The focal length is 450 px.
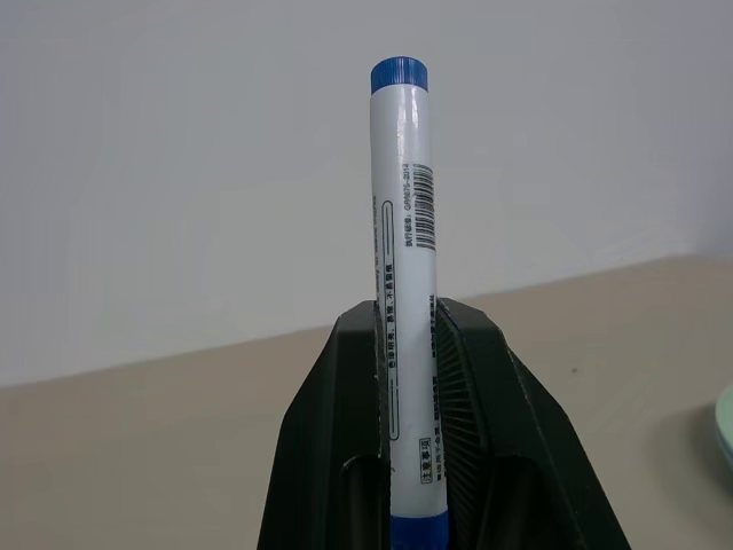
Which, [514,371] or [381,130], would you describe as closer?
[514,371]

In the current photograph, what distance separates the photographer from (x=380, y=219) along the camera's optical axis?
0.10m

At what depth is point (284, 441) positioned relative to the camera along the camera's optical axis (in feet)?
0.20

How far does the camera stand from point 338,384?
0.07 meters

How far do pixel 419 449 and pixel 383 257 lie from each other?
40 millimetres

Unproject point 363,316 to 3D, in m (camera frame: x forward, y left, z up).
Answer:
(0.085, 0.000, -0.008)

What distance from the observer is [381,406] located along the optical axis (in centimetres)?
6.5

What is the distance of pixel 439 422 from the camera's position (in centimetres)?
9.0

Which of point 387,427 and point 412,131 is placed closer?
point 387,427

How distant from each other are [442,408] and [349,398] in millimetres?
24

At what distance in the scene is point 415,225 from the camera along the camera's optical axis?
3.74 inches

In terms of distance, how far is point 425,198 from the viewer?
0.317 feet

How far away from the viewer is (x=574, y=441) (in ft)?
0.20

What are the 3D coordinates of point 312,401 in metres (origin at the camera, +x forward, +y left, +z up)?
(0.065, 0.008, -0.018)

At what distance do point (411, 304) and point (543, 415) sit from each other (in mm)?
36

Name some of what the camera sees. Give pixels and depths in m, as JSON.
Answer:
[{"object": "marker", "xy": [403, 262], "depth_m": 0.094}]

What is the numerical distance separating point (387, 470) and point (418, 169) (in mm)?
62
